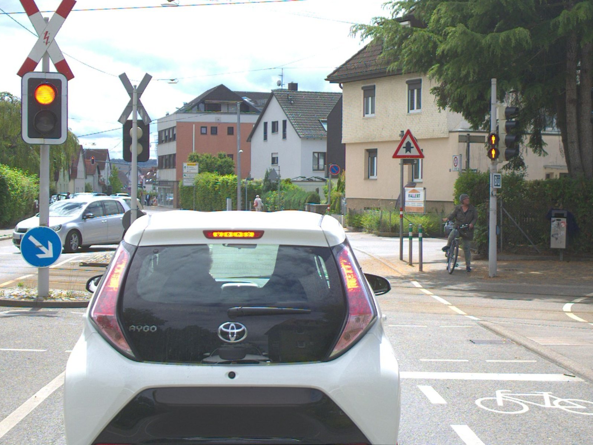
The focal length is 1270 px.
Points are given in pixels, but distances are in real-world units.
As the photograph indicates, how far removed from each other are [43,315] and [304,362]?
11.1 m

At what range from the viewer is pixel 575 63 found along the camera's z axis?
96.2 ft

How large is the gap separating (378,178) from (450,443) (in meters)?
49.7

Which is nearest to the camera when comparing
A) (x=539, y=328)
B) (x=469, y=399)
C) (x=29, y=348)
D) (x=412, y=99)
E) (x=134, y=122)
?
(x=469, y=399)

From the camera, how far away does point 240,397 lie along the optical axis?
19.1 feet

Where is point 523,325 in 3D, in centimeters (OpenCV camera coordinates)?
(309, 139, 1731)

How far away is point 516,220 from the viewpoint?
29.4 meters

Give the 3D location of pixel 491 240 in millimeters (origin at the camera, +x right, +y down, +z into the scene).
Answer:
(4556, 416, 29688)

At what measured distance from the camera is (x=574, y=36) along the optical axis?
26221 millimetres

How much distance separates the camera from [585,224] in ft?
93.8

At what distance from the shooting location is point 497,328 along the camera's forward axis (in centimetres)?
1676

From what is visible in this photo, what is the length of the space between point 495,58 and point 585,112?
12.4 ft

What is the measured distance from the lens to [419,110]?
54.1m

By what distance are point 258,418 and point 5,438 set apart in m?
2.85

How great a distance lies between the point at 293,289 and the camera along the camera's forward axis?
5.96 metres

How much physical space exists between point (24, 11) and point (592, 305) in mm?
10327

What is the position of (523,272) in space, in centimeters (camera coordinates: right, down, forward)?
(481, 106, 2695)

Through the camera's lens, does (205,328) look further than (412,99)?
No

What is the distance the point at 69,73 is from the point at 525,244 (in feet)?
47.3

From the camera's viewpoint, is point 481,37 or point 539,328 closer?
point 539,328

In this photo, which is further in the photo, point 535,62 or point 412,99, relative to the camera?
point 412,99

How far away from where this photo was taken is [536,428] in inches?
348

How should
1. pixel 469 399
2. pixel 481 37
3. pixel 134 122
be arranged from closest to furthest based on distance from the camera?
1. pixel 469 399
2. pixel 481 37
3. pixel 134 122
